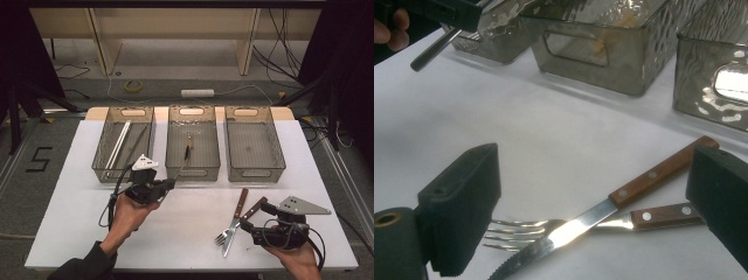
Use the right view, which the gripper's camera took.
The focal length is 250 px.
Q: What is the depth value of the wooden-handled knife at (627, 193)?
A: 0.185m.
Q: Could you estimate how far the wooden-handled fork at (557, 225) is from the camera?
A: 0.190m.
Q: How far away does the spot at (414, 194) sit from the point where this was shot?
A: 0.249m.
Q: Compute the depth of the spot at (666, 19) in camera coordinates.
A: 0.241m.
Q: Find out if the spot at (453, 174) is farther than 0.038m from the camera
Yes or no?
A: Yes.
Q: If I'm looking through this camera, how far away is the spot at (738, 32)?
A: 0.300m.
